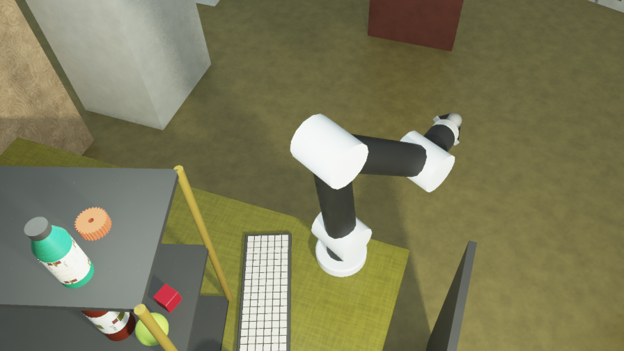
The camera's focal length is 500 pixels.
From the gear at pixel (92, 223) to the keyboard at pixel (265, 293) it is 59.8 cm.
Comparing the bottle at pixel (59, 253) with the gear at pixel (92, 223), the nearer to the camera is the bottle.
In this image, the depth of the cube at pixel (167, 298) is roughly 98.5 cm.
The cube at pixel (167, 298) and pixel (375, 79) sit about 199.0 cm from each other.
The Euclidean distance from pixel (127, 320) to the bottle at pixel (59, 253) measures 31.7 cm.
